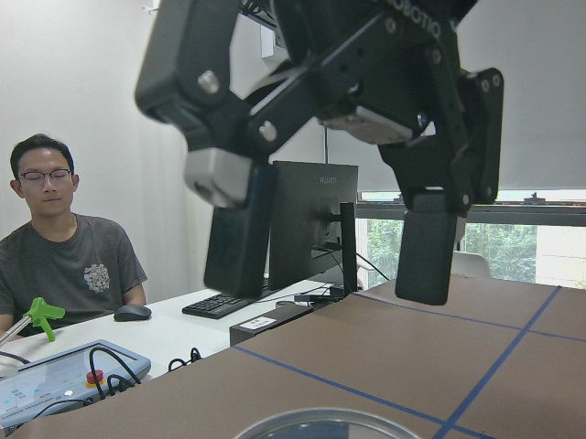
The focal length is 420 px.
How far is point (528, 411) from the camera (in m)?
0.540
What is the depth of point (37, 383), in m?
0.811
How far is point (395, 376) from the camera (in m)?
0.649
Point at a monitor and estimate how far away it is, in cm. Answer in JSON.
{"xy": [308, 224], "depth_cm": 115.0}
